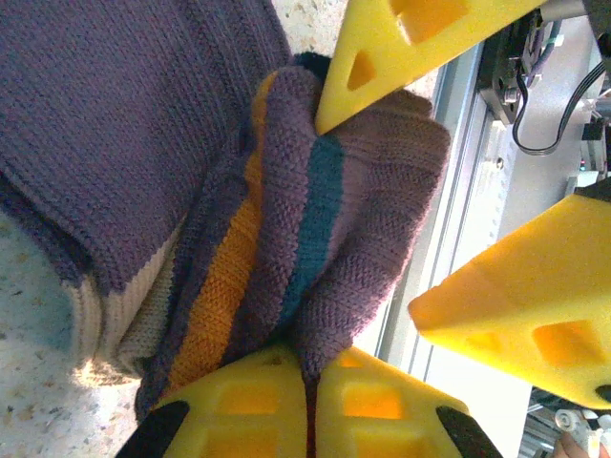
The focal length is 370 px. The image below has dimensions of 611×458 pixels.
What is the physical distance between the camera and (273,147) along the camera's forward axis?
0.232 ft

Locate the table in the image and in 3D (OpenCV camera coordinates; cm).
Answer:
[29, 410], at (-6.0, 4.0, 8.0)

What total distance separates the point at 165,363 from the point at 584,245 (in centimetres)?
9.4

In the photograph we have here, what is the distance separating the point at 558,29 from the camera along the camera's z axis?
34.8 centimetres

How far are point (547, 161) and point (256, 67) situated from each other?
46.3 centimetres

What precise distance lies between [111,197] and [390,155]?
0.200 ft

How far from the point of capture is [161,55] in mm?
89

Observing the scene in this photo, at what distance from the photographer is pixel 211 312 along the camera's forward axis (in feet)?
0.250

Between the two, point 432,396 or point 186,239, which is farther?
point 186,239

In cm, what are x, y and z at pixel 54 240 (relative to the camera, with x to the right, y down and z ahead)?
(-4.9, 0.2, 7.2)

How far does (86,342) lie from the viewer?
0.074 m

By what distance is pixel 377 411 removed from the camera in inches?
2.73

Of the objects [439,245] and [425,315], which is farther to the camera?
[439,245]

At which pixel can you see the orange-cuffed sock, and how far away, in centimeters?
(297, 229), 7.3 centimeters

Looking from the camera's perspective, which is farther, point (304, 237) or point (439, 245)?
point (439, 245)

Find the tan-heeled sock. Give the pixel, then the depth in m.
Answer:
(124,115), 0.085 m

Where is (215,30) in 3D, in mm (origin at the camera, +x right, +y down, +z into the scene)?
(-23, -51, 96)

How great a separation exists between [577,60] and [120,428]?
0.634 meters

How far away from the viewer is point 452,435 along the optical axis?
0.177 feet

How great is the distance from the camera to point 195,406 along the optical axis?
61 mm
